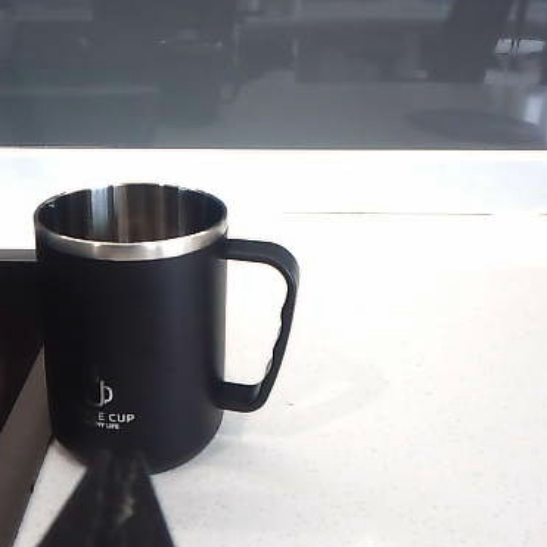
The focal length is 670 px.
From the image, the width of the mug is estimated at 0.107 m.
The camera sees the mug at a depth of 0.260 m.
